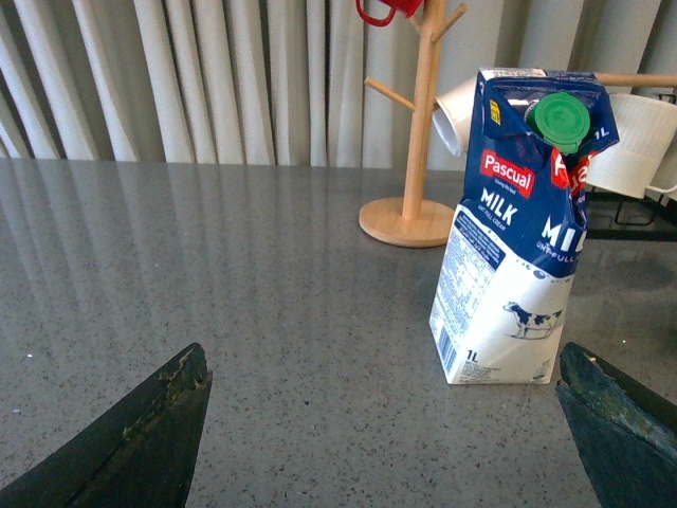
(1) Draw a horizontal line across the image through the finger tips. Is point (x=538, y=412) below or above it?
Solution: below
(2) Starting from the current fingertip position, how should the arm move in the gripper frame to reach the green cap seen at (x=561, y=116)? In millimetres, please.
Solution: 108 right, 25 up, 149 forward
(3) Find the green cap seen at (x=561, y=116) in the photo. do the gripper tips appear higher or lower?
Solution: lower
